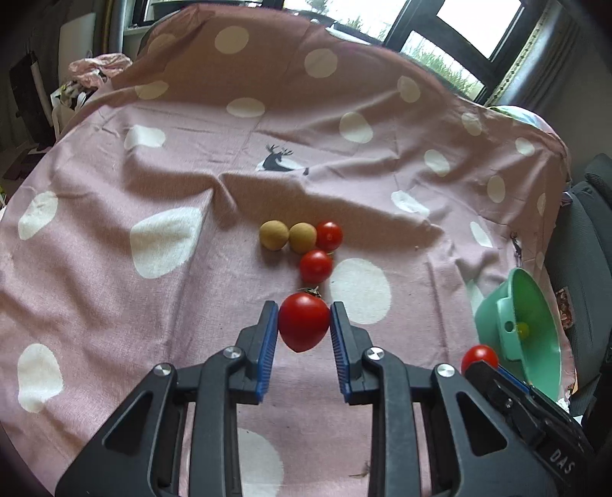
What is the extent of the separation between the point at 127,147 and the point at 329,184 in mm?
266

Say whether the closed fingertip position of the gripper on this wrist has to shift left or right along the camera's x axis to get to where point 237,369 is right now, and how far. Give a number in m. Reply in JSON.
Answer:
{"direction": "left", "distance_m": 0.025}

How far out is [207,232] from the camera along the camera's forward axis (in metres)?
0.186

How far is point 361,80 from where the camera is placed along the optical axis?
0.381m

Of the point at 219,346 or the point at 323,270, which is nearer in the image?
the point at 219,346

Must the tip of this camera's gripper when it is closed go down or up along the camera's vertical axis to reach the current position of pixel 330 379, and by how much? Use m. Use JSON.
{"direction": "down", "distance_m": 0.067}

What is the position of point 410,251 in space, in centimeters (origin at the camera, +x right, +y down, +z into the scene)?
(12.6, 0.1, 26.6)

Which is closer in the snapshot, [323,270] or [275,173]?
[323,270]

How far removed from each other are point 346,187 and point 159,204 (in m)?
0.210

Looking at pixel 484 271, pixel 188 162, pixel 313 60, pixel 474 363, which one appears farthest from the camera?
pixel 313 60

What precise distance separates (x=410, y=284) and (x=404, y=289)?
0.036ft

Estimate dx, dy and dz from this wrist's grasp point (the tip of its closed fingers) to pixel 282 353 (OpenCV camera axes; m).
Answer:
(-0.019, 0.044, 0.037)

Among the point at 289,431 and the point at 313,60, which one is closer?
the point at 289,431

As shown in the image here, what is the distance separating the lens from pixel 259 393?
0.069 meters

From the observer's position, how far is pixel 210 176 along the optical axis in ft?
0.636

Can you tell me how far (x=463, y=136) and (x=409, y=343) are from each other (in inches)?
20.71

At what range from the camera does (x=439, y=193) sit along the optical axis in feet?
1.310

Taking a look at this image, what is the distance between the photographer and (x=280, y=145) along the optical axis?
31.8cm

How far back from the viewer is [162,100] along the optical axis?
29.7 centimetres

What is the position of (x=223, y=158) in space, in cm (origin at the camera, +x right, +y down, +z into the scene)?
(-10.4, -11.4, 26.4)

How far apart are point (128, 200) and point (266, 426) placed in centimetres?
23.5

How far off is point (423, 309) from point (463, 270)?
0.285 feet

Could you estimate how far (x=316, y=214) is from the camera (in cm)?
23.7

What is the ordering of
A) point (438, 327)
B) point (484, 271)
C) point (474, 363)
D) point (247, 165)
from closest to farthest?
1. point (474, 363)
2. point (438, 327)
3. point (247, 165)
4. point (484, 271)

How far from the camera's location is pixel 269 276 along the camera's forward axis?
20.3cm

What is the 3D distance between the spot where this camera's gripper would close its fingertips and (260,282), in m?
0.078

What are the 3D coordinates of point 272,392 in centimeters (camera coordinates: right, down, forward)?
(-2.5, 10.3, 14.7)
